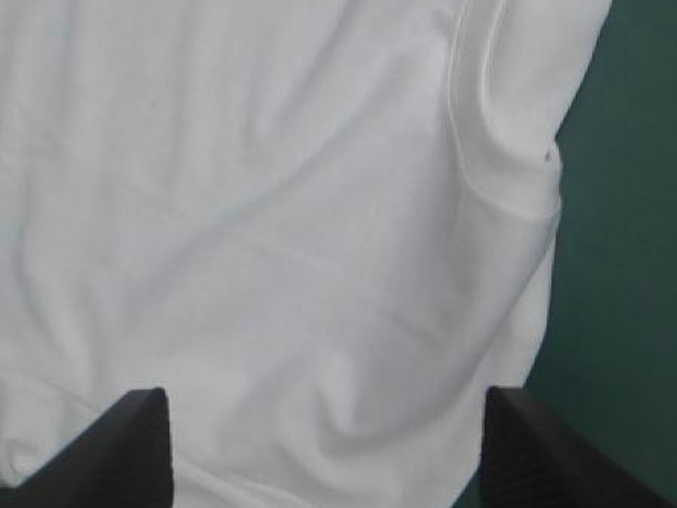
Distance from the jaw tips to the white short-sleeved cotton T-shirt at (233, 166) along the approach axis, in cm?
21.3

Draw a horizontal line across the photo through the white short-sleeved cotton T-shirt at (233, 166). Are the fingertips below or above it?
below

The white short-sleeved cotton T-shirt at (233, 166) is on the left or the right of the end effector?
left

